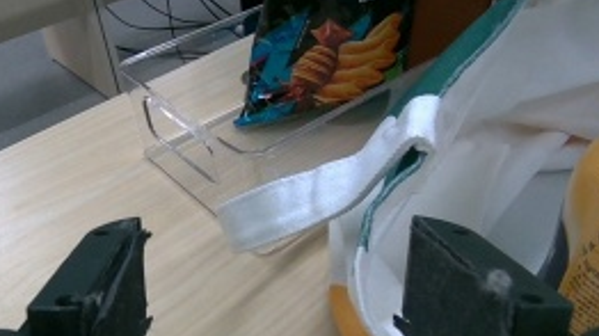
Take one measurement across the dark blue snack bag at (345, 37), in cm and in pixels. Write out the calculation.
True size ≈ 10.9 cm
Endpoints: (258, 24), (405, 46)
Size in pixels = sqrt((405 - 258)^2 + (46 - 24)^2) = 149 px
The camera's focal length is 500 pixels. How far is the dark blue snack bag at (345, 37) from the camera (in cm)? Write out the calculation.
Distance from the camera = focal length * true size / size in pixels = 500 * 10.9 / 149 = 36.6 cm
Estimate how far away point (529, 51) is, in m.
0.27
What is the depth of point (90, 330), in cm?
7.3
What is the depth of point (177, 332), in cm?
27.6
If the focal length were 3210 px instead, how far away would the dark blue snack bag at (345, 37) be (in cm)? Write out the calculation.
Distance from the camera = focal length * true size / size in pixels = 3210 * 10.9 / 149 = 234.8 cm
